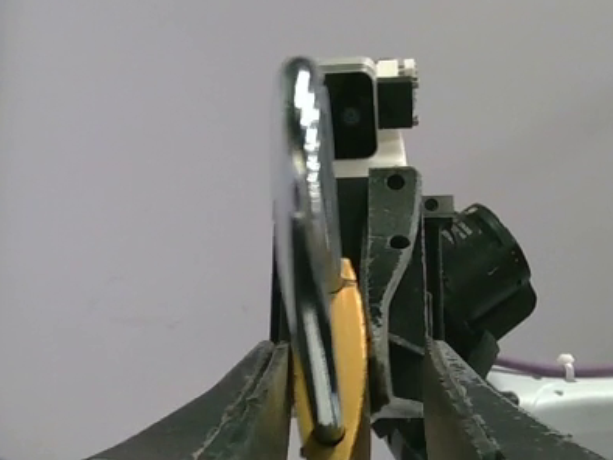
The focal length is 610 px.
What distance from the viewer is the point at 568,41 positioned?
2.160 ft

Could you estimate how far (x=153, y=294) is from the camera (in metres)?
0.78

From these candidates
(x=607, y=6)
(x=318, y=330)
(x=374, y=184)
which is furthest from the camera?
(x=607, y=6)

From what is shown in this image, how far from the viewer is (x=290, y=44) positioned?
70.4cm

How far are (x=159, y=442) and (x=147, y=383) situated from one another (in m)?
0.76

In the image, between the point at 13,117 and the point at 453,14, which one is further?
the point at 13,117

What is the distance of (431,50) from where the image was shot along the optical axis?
0.68m

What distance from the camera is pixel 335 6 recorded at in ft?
2.27

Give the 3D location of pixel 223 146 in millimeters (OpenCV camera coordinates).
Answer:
(-96, -96, 733)

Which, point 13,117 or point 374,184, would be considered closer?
point 374,184

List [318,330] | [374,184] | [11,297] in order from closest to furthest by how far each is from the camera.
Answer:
[318,330] < [374,184] < [11,297]

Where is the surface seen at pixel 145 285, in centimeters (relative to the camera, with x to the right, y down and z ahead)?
(-19.9, 7.0, 77.5)

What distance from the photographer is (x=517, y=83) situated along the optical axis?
673mm

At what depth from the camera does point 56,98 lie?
0.75m

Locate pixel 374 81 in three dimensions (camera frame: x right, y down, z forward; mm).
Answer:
(30, -64, 271)

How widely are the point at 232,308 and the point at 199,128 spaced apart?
22.0 cm

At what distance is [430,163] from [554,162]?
5.54 inches

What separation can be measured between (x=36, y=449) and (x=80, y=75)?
1.630 feet

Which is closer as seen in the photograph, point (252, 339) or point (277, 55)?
point (277, 55)

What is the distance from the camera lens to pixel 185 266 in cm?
76.3

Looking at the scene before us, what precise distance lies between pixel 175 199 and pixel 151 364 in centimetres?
21.6

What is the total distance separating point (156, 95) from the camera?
0.74 metres

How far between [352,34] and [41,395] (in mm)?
606
